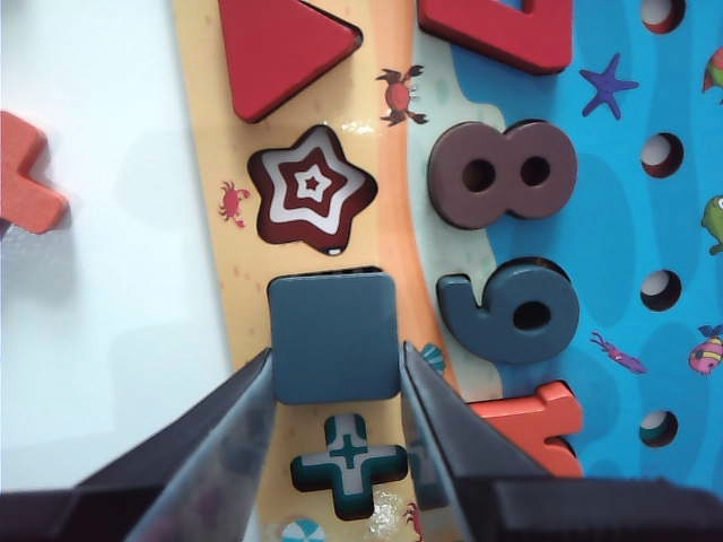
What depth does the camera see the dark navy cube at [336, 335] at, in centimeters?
11.7
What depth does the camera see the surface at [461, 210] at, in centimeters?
13.5
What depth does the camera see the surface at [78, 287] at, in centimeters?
14.1
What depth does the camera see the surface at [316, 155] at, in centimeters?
14.3
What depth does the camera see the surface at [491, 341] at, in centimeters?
14.4
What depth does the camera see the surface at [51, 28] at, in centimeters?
13.0
